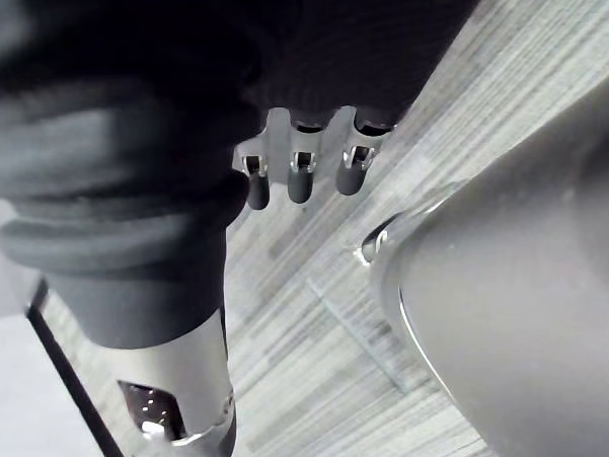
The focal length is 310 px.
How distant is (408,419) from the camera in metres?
0.64

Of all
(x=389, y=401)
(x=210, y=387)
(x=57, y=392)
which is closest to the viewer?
(x=210, y=387)

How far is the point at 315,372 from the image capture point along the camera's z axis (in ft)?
2.42

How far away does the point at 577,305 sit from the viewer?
0.10 meters

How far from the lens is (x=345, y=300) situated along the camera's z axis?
2.268ft

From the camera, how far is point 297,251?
2.421 feet

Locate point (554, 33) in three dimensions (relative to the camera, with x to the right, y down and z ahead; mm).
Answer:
(395, -308, 506)

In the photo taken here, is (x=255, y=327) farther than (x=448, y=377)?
Yes

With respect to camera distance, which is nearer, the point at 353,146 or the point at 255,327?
the point at 353,146

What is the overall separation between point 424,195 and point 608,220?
1.756 feet

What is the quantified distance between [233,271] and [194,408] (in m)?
0.79

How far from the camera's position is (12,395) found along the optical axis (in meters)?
0.94

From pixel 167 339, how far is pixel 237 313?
0.82m

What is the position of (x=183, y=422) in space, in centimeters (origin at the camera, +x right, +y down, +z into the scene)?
(-2.7, 4.3, 6.7)

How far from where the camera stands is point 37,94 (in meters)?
0.04

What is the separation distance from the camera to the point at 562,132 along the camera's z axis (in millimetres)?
112

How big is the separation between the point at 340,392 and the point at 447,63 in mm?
711

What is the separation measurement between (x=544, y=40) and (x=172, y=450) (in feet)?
2.30

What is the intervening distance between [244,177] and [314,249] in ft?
2.16

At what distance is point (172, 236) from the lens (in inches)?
2.01

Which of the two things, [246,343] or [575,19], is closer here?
[575,19]

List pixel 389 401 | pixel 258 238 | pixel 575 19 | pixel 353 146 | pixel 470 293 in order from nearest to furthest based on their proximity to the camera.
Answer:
pixel 470 293 < pixel 353 146 < pixel 575 19 < pixel 389 401 < pixel 258 238

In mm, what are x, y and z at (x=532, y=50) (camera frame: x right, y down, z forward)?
(368, -289, 519)
